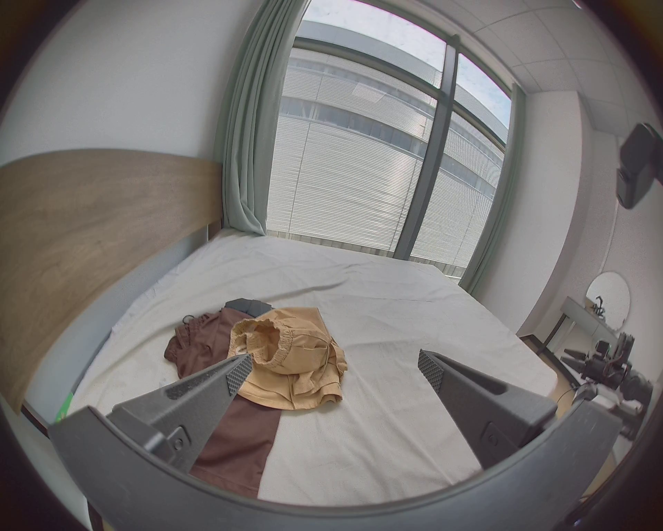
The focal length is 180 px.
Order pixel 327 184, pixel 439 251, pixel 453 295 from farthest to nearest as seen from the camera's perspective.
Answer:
pixel 439 251 > pixel 327 184 > pixel 453 295

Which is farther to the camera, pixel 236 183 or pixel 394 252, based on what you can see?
pixel 394 252

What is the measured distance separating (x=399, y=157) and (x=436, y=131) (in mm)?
469

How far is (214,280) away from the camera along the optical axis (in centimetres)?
64.1

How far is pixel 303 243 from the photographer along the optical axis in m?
1.335

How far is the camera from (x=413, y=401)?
0.390 metres

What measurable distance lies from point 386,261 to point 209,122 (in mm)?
1584

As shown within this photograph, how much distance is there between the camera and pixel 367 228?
1.543 meters

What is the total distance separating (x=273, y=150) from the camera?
3.437 ft

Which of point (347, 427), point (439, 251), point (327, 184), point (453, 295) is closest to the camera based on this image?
point (347, 427)

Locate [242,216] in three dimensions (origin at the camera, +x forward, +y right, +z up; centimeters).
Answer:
(112.7, -60.6, 34.1)

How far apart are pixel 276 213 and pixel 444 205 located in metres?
1.528

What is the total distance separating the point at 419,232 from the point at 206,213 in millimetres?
1712

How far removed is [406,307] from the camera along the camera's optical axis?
0.836m

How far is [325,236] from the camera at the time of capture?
1.493m

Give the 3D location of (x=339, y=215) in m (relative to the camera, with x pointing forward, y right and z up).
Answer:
(1.440, 0.072, 0.415)

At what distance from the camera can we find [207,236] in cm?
117.4

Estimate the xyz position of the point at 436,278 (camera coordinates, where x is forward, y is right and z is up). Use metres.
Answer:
(1.357, 0.880, -0.108)

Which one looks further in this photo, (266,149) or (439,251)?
(439,251)

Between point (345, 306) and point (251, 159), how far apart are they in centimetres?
108.5

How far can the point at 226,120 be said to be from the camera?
0.858 meters

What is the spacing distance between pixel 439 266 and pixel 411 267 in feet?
1.929

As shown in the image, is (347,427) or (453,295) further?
(453,295)
